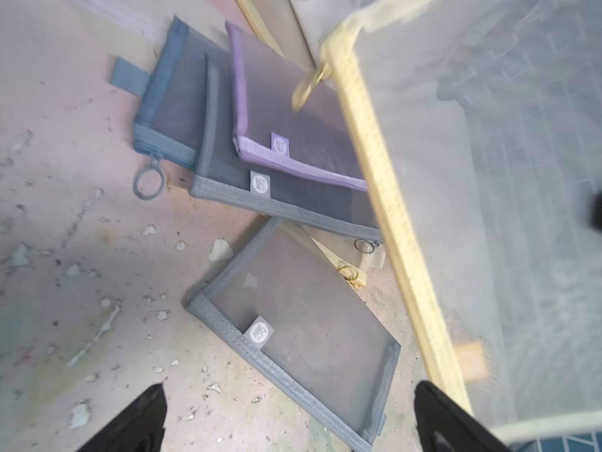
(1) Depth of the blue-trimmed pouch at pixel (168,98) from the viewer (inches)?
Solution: About 8.0 inches
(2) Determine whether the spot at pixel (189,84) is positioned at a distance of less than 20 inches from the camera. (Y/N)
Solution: Y
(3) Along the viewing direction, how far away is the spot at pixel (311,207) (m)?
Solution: About 0.252 meters
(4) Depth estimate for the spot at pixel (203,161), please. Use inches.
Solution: About 7.5 inches
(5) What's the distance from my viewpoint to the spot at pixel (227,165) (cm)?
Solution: About 20.3 centimeters
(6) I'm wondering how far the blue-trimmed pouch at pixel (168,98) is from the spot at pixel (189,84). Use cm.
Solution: About 2.6 centimeters
